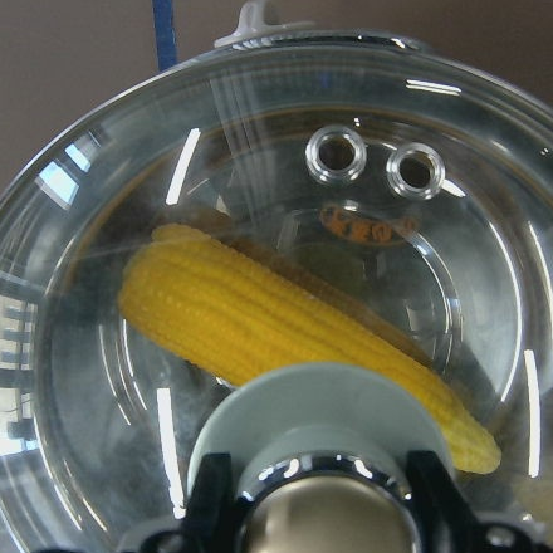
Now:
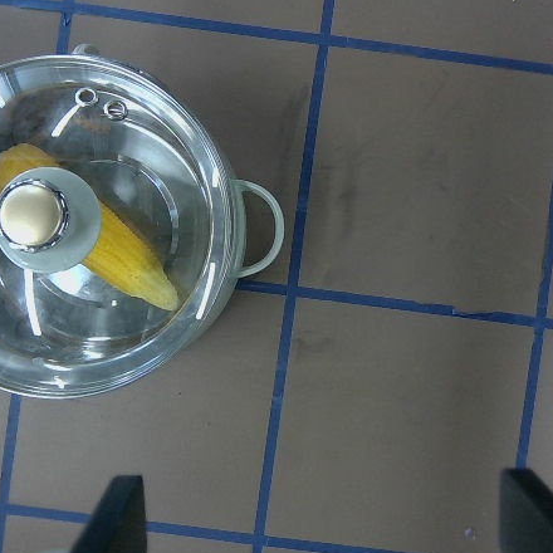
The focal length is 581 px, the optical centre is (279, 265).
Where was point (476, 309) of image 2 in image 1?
out of view
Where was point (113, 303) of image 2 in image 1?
hidden
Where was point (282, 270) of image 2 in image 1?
out of view
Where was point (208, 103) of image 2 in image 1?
[447, 51]
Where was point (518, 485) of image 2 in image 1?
on the gripper
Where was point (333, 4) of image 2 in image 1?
out of view
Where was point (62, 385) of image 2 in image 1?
out of view
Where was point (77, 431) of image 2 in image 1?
out of view
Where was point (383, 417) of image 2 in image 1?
out of view
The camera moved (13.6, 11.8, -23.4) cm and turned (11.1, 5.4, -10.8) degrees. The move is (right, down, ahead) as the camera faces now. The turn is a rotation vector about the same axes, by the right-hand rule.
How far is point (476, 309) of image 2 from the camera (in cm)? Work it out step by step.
Match in image 1: out of view, so can't triangulate
Estimated depth ≈ 55.1 cm
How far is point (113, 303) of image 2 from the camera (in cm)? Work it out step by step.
Match in image 1: hidden, so can't triangulate
Estimated depth ≈ 48.6 cm
